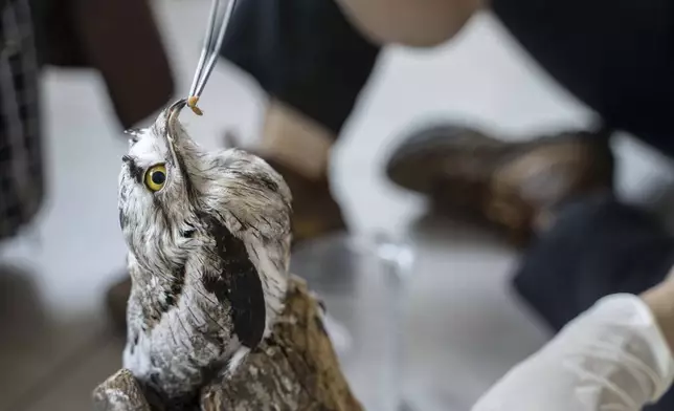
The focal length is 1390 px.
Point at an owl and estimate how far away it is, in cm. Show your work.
Position in the image: (198, 257)
Endpoints: (185, 102), (192, 399)
Span in the image = √((192 − 185)² + (399 − 102)²) = 297 px
Actual span ≈ 21.0 cm
Distance from the camera = focal length × actual span / span in the image = 1390 × 21.0 / 297 = 98.3 cm
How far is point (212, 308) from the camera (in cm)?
98.6
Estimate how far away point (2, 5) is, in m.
1.419
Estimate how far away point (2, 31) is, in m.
1.442
